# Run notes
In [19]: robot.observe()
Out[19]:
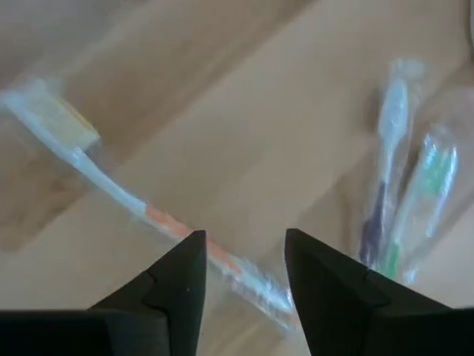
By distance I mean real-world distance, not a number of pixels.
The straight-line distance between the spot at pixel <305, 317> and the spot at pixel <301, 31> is 134 mm.
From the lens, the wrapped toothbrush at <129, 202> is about 148 mm away.
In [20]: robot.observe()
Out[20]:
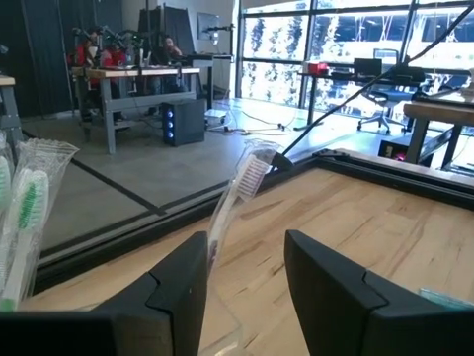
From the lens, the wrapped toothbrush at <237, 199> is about 227 mm away.
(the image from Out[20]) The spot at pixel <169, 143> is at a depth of 3860 mm.
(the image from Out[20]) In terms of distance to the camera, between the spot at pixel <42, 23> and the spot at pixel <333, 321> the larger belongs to the spot at pixel <42, 23>.
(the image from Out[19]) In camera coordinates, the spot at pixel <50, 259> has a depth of 140 mm.
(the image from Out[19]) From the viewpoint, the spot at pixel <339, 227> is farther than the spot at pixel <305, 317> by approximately 109 mm.
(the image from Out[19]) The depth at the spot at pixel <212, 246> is 172 mm.
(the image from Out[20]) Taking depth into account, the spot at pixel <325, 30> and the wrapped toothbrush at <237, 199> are 5168 mm apart.
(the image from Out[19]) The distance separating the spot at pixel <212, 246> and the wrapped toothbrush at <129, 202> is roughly 51 mm.
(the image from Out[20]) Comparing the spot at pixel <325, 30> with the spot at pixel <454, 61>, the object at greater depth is the spot at pixel <325, 30>.
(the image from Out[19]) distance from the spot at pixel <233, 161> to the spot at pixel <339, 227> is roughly 83 mm
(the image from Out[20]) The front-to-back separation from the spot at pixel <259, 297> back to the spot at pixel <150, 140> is 3709 mm.
